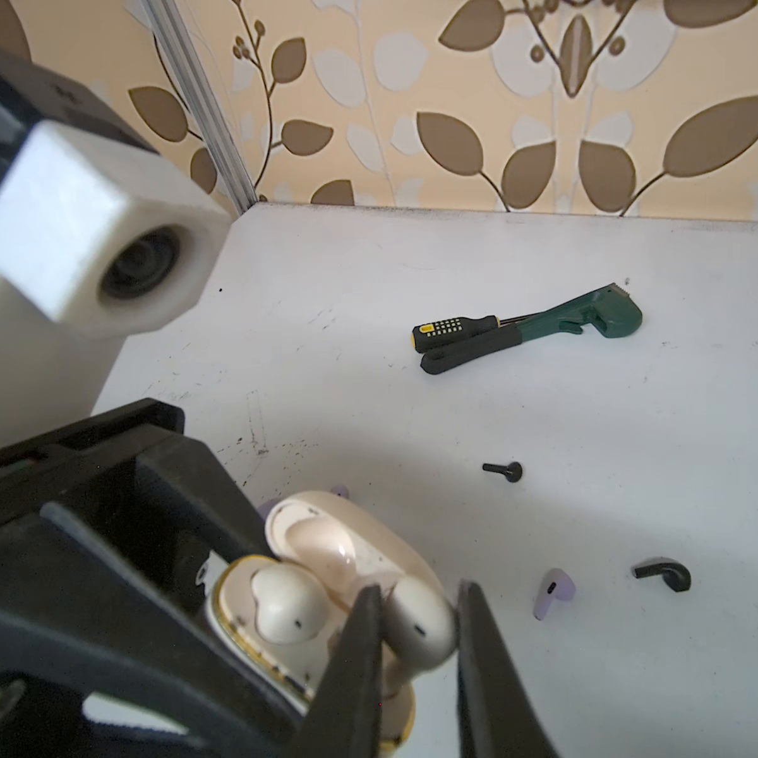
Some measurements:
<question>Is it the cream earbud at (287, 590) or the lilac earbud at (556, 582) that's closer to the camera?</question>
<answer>cream earbud</answer>
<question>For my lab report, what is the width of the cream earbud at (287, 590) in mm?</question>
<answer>16</answer>
